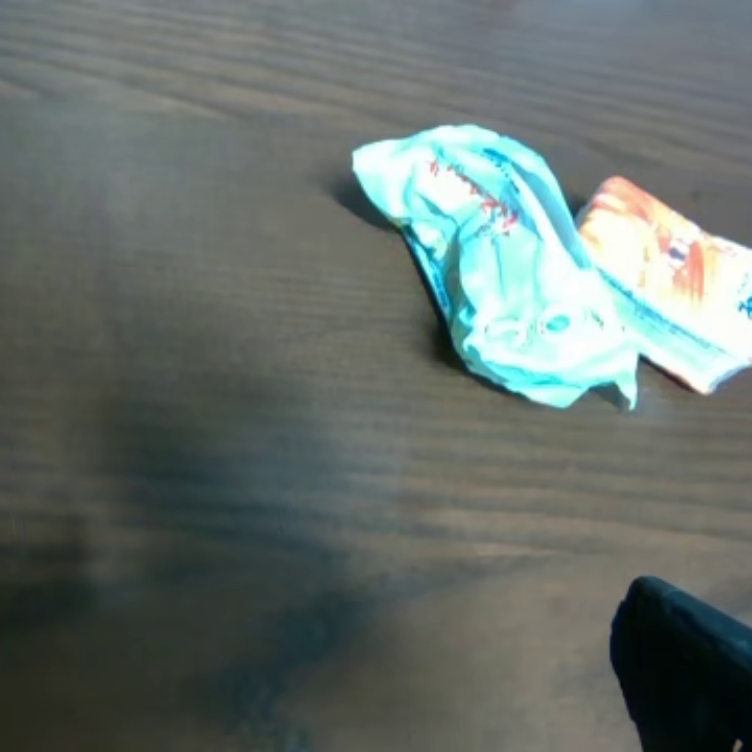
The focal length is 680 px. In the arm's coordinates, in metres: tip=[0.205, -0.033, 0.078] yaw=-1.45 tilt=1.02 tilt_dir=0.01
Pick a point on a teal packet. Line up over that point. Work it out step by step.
Teal packet: at (460, 186)
Spot straight below the gripper: (212, 691)
Error right in the image: about 0.069 m
Error up in the image: about 0.151 m
Image right, in the arm's axes = (cos(yaw), sin(yaw)) = (cos(-1.45), sin(-1.45)) = (0.121, -0.993)
Image up, in the arm's axes = (-sin(yaw), cos(yaw)) = (0.993, 0.121)
Move = error right * image right + error up * image up = 0.069 * (0.121, -0.993) + 0.151 * (0.993, 0.121) = (0.158, -0.050) m
Target = tip + move = (0.205, -0.033) + (0.158, -0.050) = (0.363, -0.083) m
Length of the move = sqrt(0.158^2 + (-0.050)^2) = 0.166 m
Lined up before moving (within 0.02 m)? 0.166 >= 0.02, so no
